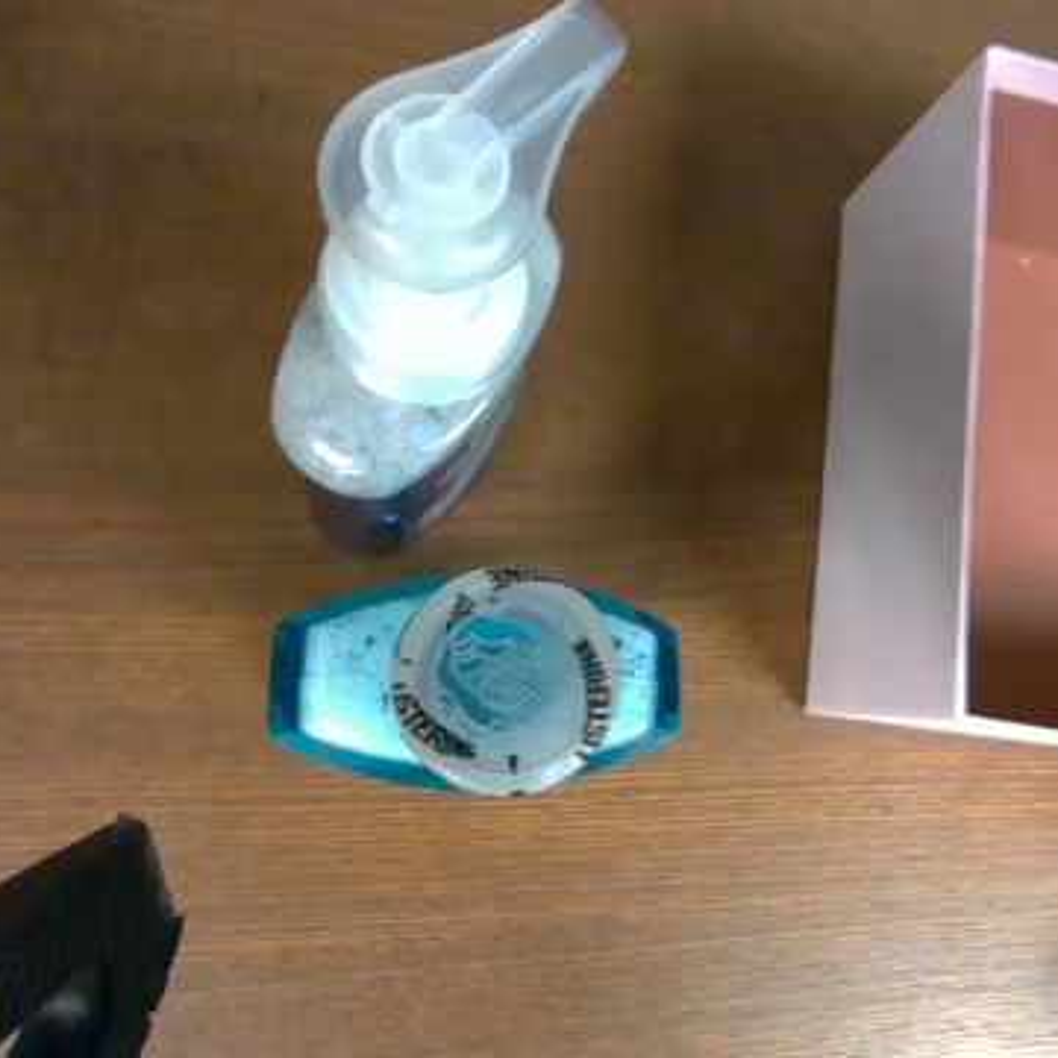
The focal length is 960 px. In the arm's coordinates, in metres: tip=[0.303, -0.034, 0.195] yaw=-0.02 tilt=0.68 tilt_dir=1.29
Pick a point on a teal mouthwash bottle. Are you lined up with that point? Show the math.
Teal mouthwash bottle: pixel (477, 683)
Where the gripper would land if lowered vertically: (489, 770)
Gap right in the picture ≈ -0.014 m
Gap up in the picture ≈ 0.020 m
Picture right, in the arm's axes = (cos(yaw), sin(yaw)) = (cos(-0.02), sin(-0.02)) = (1.000, -0.020)
Picture up, in the arm's axes = (-sin(yaw), cos(yaw)) = (0.020, 1.000)
Move = gap right × picture right + gap up × picture up = -0.014 × (1.000, -0.020) + 0.020 × (0.020, 1.000) = (-0.014, 0.020) m
New position = tip + move = (0.303, -0.034) + (-0.014, 0.020) = (0.289, -0.014) m
Distance to move = √((-0.014)² + 0.020²) = 0.024 m
Lined up (within 0.02 m)? 0.024 ≥ 0.02, so no
